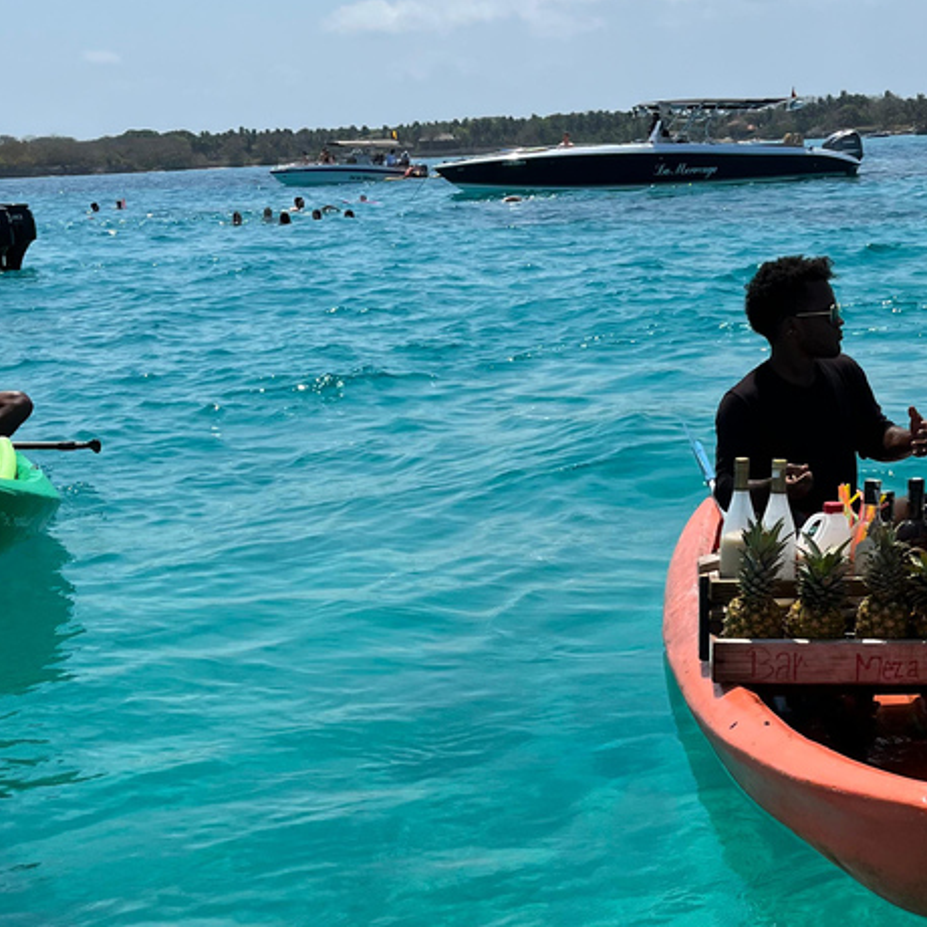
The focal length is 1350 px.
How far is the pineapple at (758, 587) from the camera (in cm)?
456.6
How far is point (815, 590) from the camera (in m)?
4.508
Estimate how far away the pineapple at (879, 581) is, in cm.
444.9
